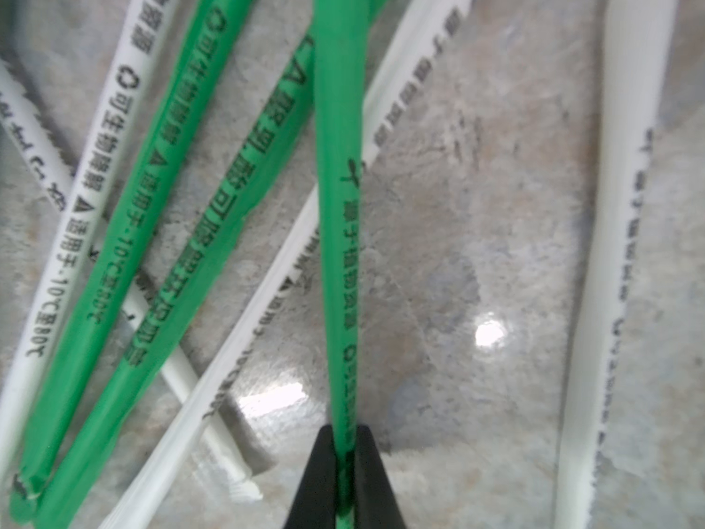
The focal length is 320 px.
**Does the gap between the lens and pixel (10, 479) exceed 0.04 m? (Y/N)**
Y

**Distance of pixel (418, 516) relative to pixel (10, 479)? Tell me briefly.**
~0.13 m

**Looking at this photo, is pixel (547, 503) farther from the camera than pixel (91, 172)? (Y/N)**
Y

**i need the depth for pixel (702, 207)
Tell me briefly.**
It's roughly 0.07 m from the lens.

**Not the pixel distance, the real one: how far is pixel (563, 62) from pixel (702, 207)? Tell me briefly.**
0.04 m

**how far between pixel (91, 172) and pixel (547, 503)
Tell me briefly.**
That's roughly 0.15 m.

